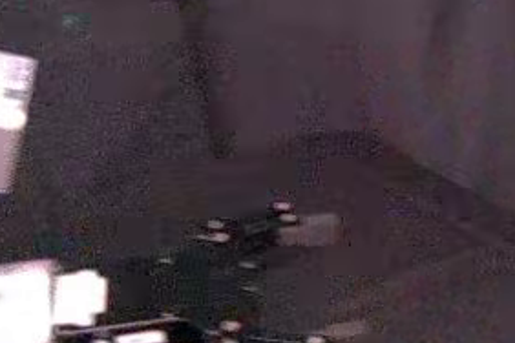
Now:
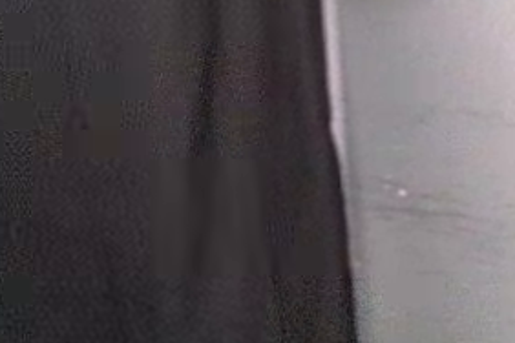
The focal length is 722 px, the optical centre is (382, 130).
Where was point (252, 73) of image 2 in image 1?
out of view
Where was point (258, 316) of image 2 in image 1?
[500, 104]
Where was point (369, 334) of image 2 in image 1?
out of view
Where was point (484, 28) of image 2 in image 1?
out of view
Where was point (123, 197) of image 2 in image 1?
out of view
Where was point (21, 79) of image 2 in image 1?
out of view
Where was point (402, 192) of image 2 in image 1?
out of view
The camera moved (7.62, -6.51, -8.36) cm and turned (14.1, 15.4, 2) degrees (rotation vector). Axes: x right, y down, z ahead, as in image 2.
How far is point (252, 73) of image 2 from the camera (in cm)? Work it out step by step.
In image 1: out of view, so can't triangulate
Depth: about 95.4 cm
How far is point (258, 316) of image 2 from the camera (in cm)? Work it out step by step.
In image 1: (500, 104)
Lens distortion: small
With the camera's turn undone = (500, 104) rotated by (-14.1, -15.4, -2) degrees = (306, 284)
Disparity in x = 306 - 258 = 48 px
Pixels from centre = 306 - 382 = -76 px
Depth = (focal length * move right - pixels from centre * move ahead) / disparity = (722 * 7.62 - (-76) * (-8.36)) / 48 = (5501.64 - 635.36) / 48 = 4866.28 / 48 = 101.4 cm
